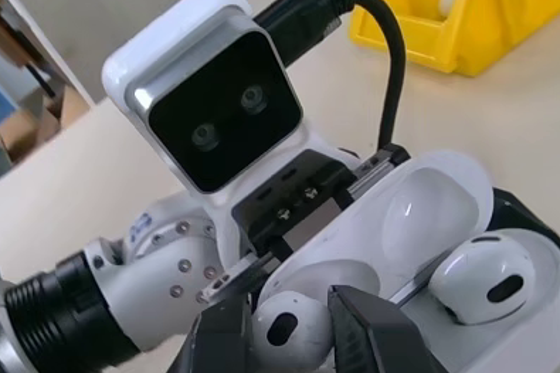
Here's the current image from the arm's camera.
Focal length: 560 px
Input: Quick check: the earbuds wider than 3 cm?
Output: no
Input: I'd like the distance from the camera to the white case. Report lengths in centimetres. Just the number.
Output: 11.2
